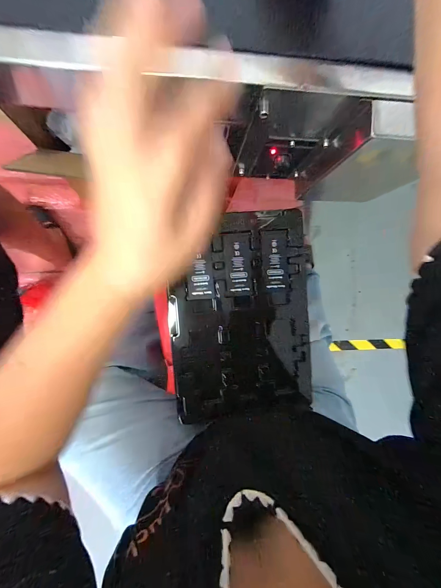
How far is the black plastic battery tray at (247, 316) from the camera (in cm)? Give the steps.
Edge pixels: (233, 213), (233, 411)
Actual span ≈ 31.5 cm
Apparent span = 411 − 213 = 198 px
Focal length ≈ 240 px
Distance = focal length × actual span ÷ apparent span = 240 × 31.5 ÷ 198 = 38.2 cm
